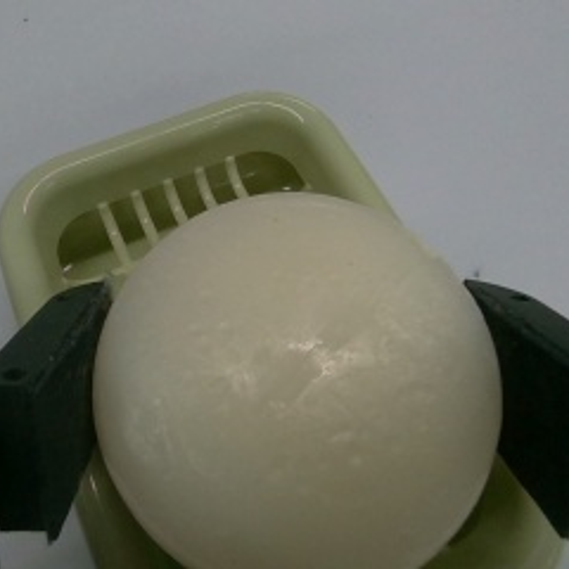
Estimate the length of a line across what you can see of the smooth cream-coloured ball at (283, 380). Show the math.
True span ≈ 6.1 cm
Edge pixels: (96, 380), (499, 380)
Apparent span = 499 - 96 = 403 px
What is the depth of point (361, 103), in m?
0.169
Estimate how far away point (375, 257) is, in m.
0.077
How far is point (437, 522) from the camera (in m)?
0.070
